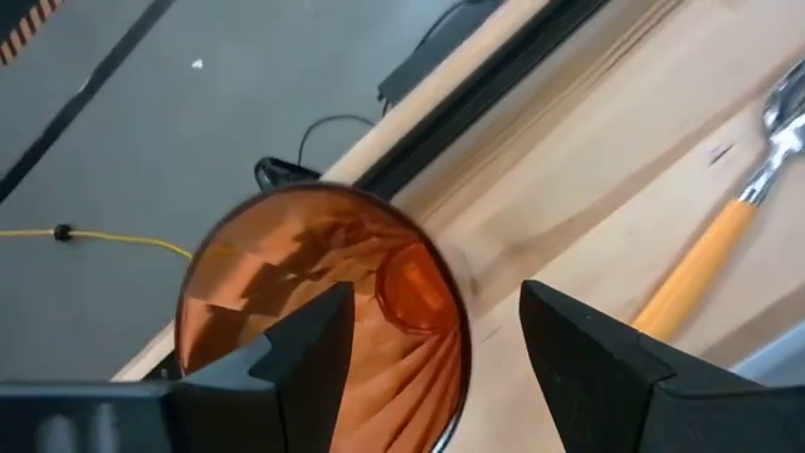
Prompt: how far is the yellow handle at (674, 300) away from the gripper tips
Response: 0.176 m.

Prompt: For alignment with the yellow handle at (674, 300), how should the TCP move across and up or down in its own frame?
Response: 0.136 m to the right; 0.055 m down.

